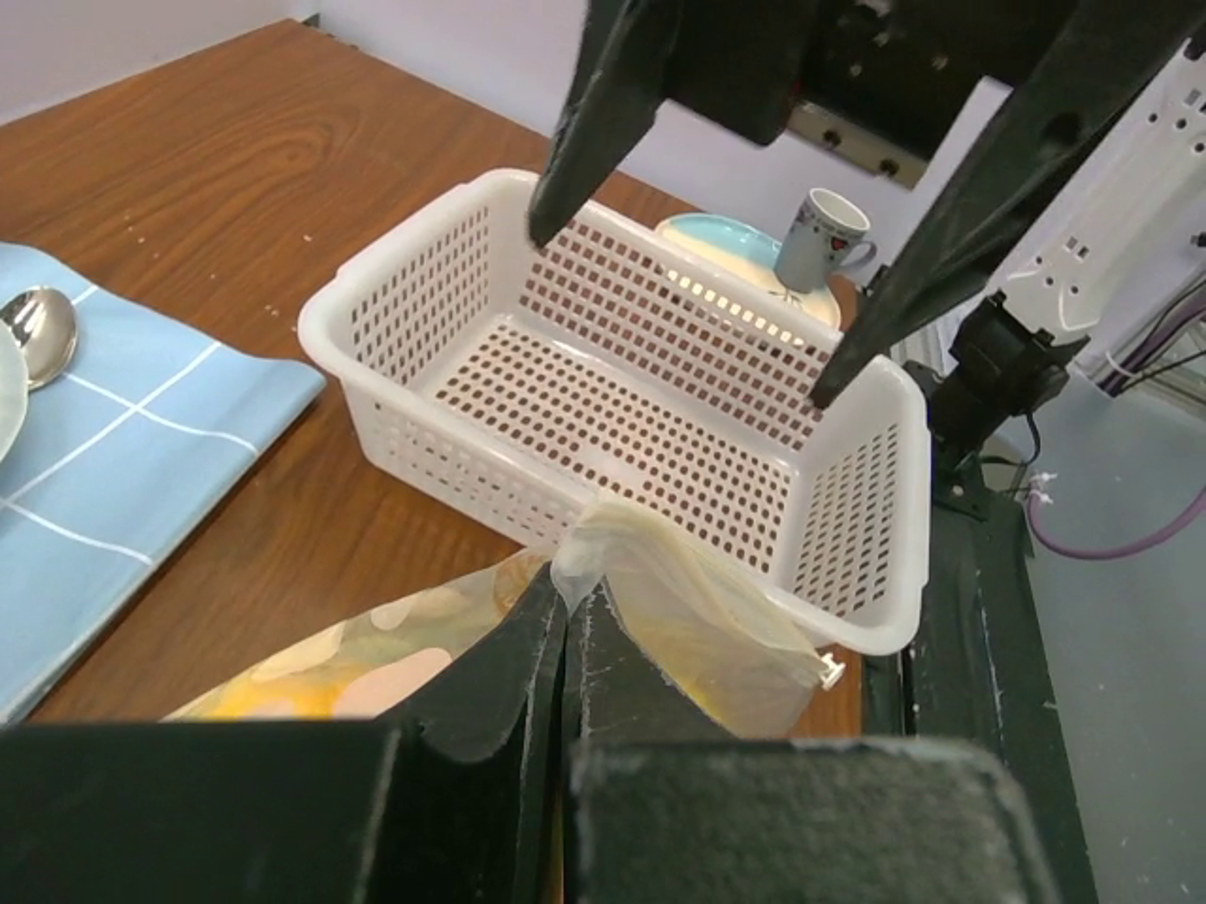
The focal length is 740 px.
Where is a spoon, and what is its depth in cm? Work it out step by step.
Pixel: (40, 319)
Edge pixels: (27, 290), (61, 372)
Span in the image = sqrt((61 - 27)^2 + (372 - 290)^2) = 89 px
True span: about 5.1 cm
Depth = focal length * true span / span in the image = 740 * 5.1 / 89 = 42.4 cm
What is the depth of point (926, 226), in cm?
17.7
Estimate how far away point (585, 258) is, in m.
0.538
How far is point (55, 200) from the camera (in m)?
0.497
